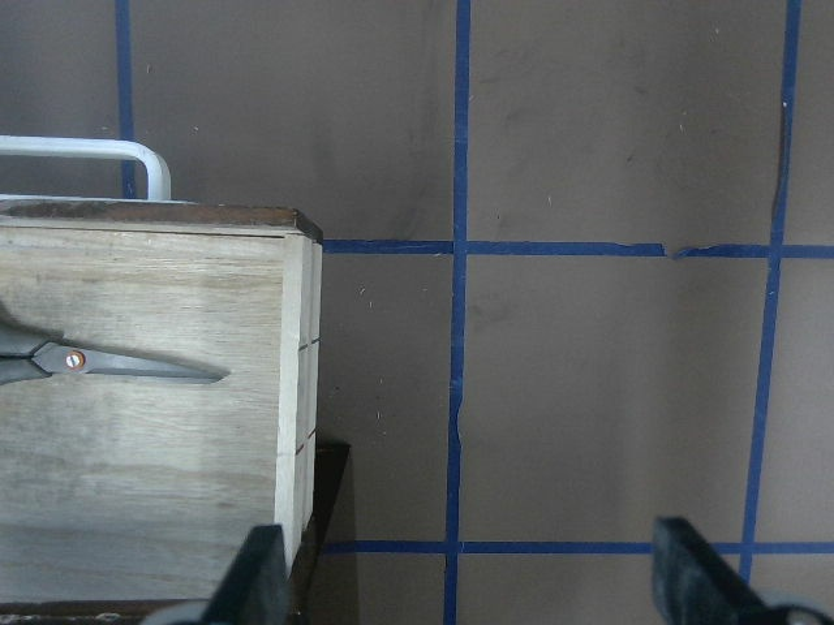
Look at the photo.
fingertip-to-white handle displacement (millimeters): left 216, up 127, forward 154
remaining stroke from the jaw tips to the scissors (millimeters): 174
the scissors horizontal side vs hand: left
